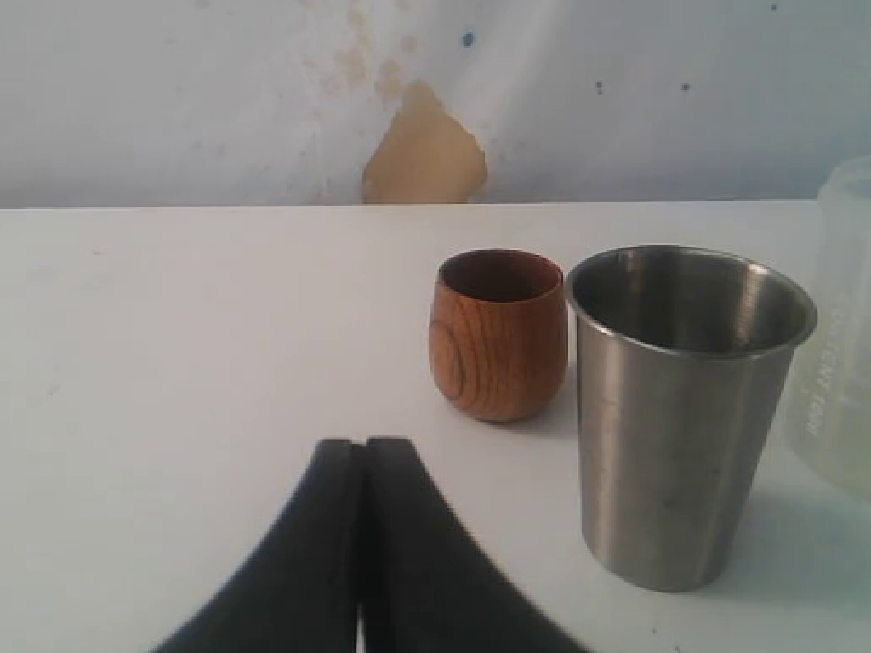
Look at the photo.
Please say distance from gripper finger tip until the frosted tub at column 863, row 335.
327 mm.

Would the gripper still be short of the steel tumbler at column 686, row 410 after advancing 220 mm in the direction it points?
No.

the brown cup at column 497, row 335 less than 410 mm from the end effector fingertips
Yes.

How far sideways must you move the gripper to be aligned with the steel tumbler at column 686, row 410?
Right: 116 mm.

